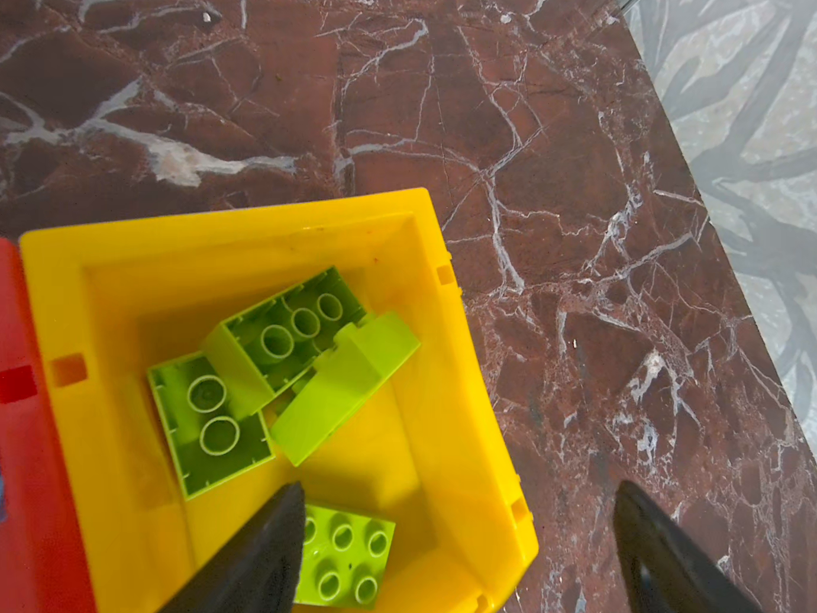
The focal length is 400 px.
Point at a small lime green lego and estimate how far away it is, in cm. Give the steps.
Position in the image: (372, 351)
Endpoints: (314, 360), (361, 405)
Span in pixels = sqrt((361 - 314)^2 + (405 - 360)^2) = 65 px
Real span: about 2.4 cm
Distance from the camera = focal length * real span / span in pixels = 400 * 2.4 / 65 = 14.8 cm
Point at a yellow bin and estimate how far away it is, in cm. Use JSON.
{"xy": [135, 284], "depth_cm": 12.7}
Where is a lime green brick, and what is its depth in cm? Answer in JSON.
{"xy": [218, 445], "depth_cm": 15.4}
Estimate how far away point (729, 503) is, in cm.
33.4
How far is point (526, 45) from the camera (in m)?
0.332
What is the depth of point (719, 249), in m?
0.412
